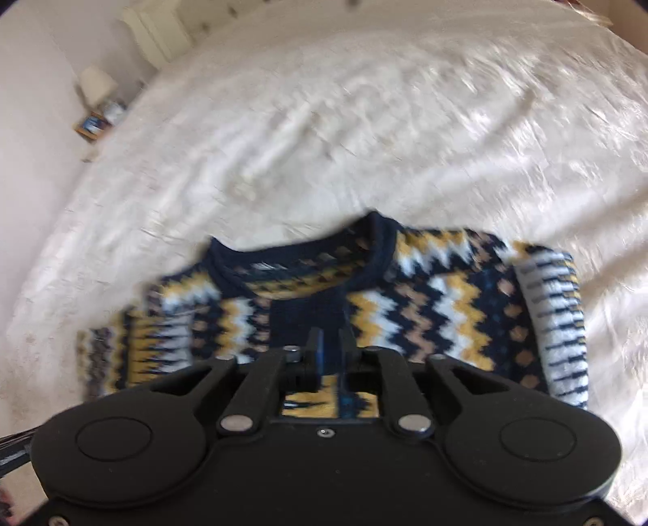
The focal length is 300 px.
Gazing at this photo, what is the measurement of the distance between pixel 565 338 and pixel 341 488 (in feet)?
0.647

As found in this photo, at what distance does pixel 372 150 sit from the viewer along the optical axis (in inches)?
13.20

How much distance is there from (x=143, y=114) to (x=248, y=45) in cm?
44.5

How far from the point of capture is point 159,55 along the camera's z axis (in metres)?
1.141

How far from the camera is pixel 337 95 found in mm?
443

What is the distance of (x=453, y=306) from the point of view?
200mm

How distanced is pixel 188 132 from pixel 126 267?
34.4cm

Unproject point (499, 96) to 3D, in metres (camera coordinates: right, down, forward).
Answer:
(0.252, -0.245, 0.338)

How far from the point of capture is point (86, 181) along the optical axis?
66.0cm

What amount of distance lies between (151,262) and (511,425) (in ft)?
1.370

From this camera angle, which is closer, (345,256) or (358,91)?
(345,256)

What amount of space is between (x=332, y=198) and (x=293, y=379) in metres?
0.247

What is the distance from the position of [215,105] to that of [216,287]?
1.712 ft

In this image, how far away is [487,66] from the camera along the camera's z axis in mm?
388

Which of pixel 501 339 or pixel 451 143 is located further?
pixel 451 143

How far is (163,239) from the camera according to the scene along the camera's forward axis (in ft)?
1.239

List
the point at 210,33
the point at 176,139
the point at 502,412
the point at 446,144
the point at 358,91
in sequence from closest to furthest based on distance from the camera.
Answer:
the point at 502,412 < the point at 446,144 < the point at 358,91 < the point at 176,139 < the point at 210,33

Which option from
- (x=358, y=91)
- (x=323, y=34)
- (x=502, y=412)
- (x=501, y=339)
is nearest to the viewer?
(x=502, y=412)

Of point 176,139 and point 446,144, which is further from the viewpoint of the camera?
point 176,139

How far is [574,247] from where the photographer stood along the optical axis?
0.197 metres

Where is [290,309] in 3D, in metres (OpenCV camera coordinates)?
(-0.030, 0.037, 0.243)

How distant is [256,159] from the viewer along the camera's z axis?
410mm

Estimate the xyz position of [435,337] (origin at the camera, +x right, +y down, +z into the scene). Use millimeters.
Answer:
(75, 51, 196)
